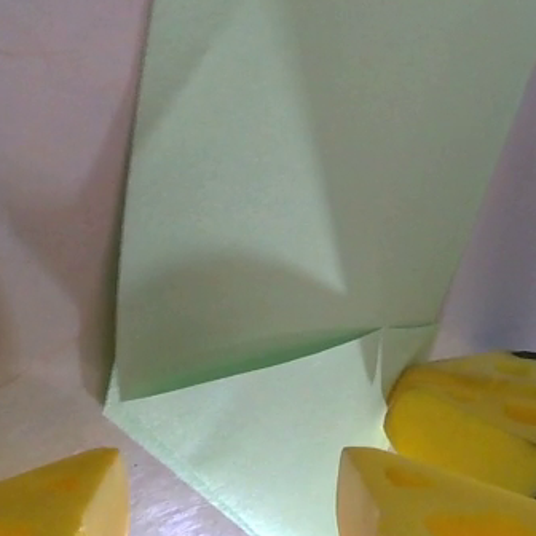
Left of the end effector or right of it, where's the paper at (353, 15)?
right

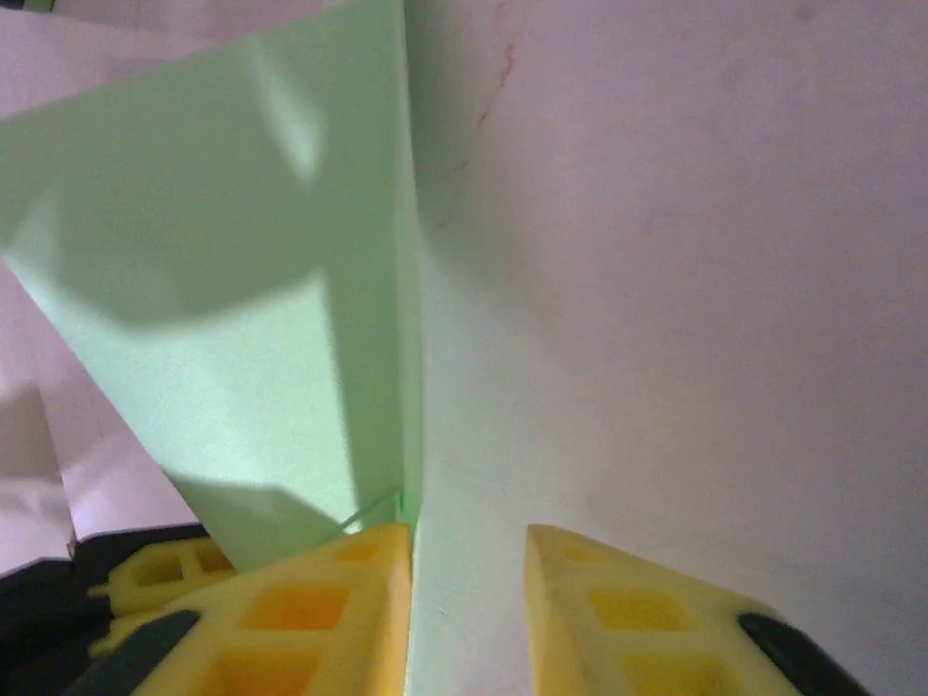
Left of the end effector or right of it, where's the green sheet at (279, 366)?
left

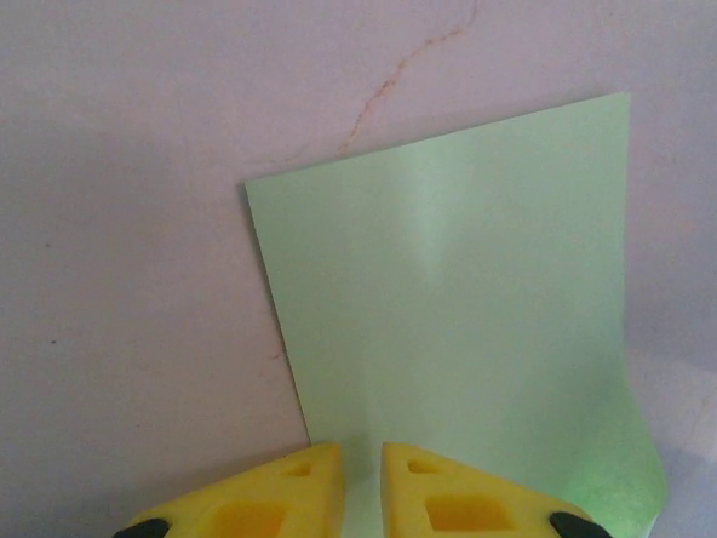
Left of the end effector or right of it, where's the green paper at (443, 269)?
right

